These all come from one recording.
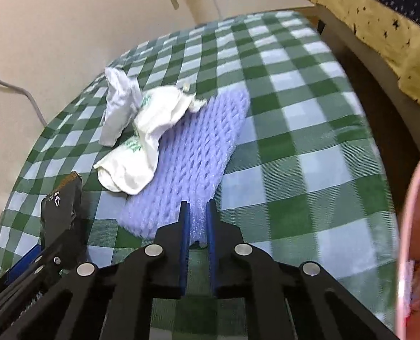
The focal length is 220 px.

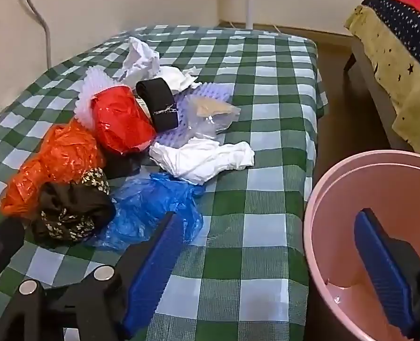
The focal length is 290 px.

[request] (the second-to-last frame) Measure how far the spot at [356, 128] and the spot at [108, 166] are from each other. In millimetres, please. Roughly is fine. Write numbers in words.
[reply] Two hundred fourteen millimetres.
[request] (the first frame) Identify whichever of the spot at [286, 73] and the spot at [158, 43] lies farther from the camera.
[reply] The spot at [158, 43].
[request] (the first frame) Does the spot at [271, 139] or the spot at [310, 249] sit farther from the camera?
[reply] The spot at [271, 139].
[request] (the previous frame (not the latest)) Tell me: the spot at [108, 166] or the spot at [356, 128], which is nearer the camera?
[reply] The spot at [356, 128].
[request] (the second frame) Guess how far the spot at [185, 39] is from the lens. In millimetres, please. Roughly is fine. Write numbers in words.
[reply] Five hundred fifty-seven millimetres.
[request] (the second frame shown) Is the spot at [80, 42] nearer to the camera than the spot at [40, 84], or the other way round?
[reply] The spot at [40, 84].
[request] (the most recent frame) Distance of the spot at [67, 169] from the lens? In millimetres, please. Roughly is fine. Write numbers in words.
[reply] Two hundred thirty-one millimetres.
